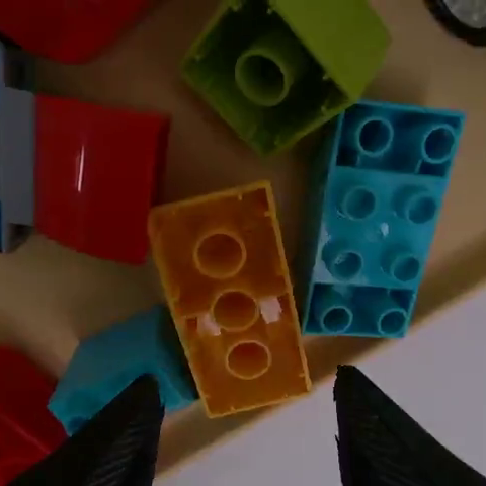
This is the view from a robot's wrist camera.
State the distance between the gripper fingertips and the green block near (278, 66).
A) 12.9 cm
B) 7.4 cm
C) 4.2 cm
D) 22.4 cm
B
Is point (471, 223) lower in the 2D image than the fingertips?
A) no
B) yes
A
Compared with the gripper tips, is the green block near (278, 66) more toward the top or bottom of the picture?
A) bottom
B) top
B
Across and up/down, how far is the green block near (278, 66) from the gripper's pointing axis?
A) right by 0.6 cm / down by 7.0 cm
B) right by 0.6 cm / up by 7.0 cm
B
